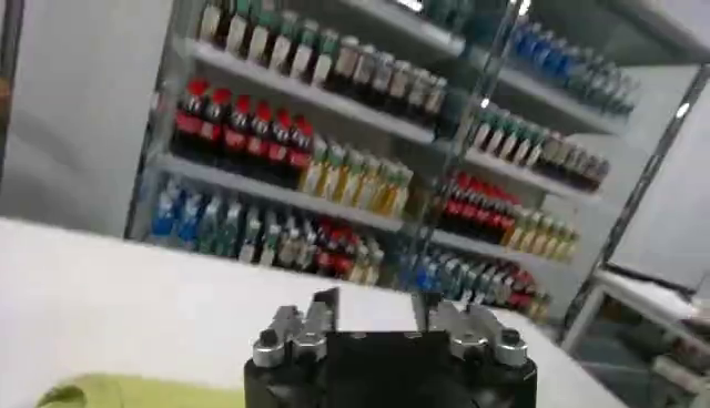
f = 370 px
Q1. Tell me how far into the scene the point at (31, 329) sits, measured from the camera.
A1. 32.2cm

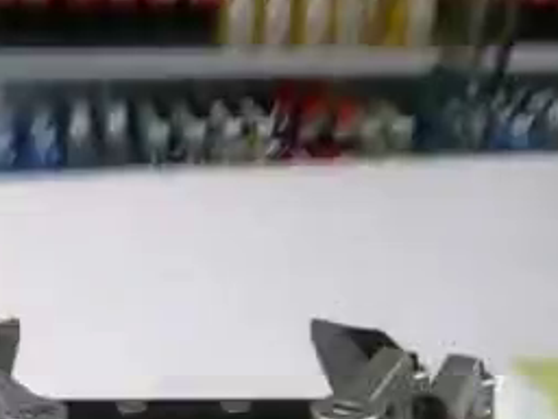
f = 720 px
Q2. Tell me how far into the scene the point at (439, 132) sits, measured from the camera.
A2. 153.1cm

